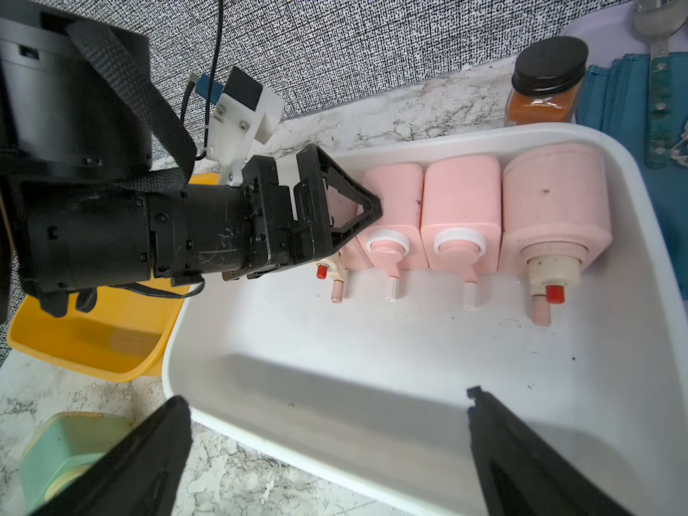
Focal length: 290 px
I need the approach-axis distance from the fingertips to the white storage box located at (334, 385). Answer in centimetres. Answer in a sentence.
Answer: For the fingertips to be even with the white storage box located at (334, 385), the arm must advance 12.6 centimetres.
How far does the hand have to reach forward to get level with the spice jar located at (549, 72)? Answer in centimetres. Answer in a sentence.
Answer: The spice jar located at (549, 72) lies ahead of the gripper tips, along the gripper axis, by 17.1 centimetres.
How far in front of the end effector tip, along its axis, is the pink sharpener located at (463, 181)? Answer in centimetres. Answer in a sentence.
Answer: The pink sharpener located at (463, 181) lies ahead of the gripper tips, along the gripper axis, by 15.5 centimetres.
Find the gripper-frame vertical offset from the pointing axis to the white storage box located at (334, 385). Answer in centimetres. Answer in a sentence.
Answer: The gripper's vertical error to the white storage box located at (334, 385), expressed in its own frame, is 13.7 centimetres down.
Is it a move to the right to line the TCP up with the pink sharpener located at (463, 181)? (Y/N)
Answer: Y
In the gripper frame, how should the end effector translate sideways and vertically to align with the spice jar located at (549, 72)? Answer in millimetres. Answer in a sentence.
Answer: The in-plane displacement from the gripper axis to the spice jar located at (549, 72) amounts to 153 millimetres right and 102 millimetres up.
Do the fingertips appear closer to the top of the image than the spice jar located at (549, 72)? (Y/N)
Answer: N.
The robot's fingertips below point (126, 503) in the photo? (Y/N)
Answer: N.
